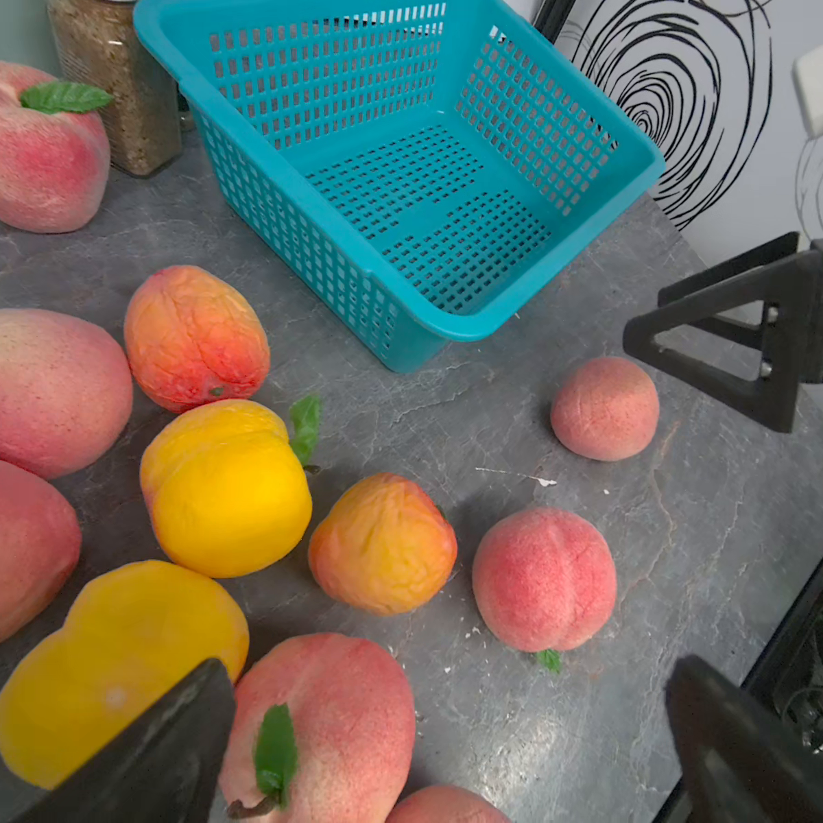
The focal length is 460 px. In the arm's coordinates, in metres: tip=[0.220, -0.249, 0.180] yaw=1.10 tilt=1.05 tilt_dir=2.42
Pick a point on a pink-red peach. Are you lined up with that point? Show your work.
Pink-red peach: at (320, 719)
Going straight down, the gripper lands at: (342, 689)
Error right in the image ≈ -0.007 m
Error up in the image ≈ -0.009 m
Image right, in the arm's axes = (cos(yaw), sin(yaw)) = (cos(1.10), sin(1.10)) = (0.454, 0.891)
Image up, in the arm's axes = (-sin(yaw), cos(yaw)) = (-0.891, 0.454)
Move = error right × image right + error up × image up = -0.007 × (0.454, 0.891) + (-0.009) × (-0.891, 0.454) = (0.005, -0.010) m
New position = tip + move = (0.220, -0.249) + (0.005, -0.010) = (0.225, -0.259) m
Length of the move = √(0.005² + (-0.010)²) = 0.011 m
Lined up (within 0.02 m)? 0.011 < 0.02, so yes
